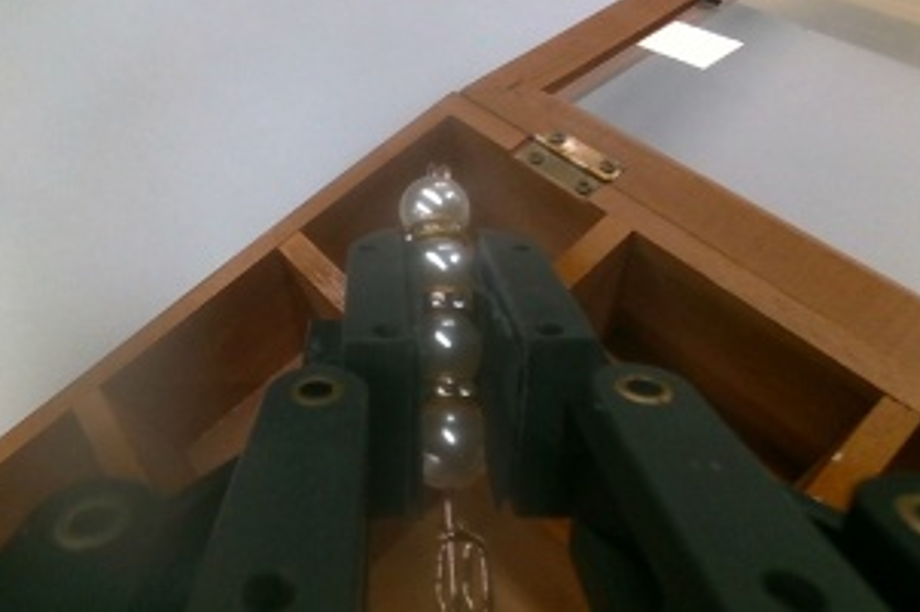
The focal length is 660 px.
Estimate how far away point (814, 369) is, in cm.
13.3
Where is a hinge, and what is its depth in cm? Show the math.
Location: (580, 168)
Edges: (531, 139), (607, 185)
Span in the image = sqrt((607 - 531)**2 + (185 - 139)**2) = 89 px
Real span ~ 2.4 cm
Distance = focal length * real span / span in the image = 660 * 2.4 / 89 = 17.8 cm
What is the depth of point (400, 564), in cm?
16.7
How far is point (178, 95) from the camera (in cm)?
30.7
